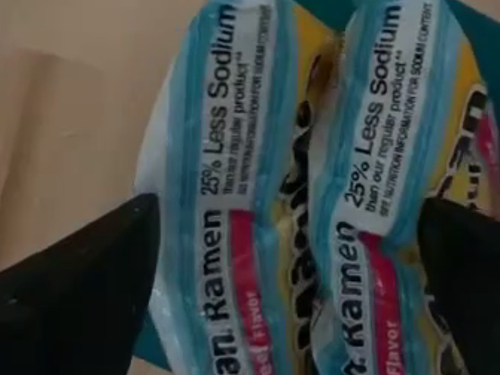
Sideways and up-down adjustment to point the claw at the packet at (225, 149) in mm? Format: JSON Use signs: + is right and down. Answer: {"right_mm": -16, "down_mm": -18}
